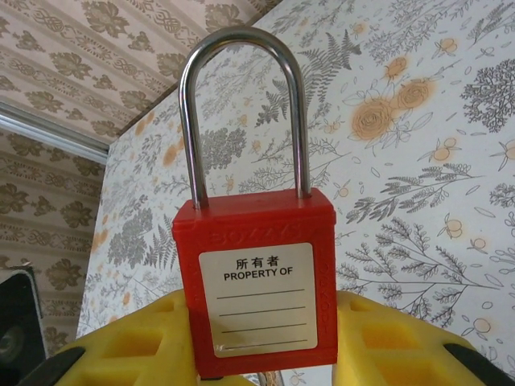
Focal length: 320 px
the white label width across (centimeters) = 2.8
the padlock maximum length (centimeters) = 8.8
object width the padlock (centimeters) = 3.7
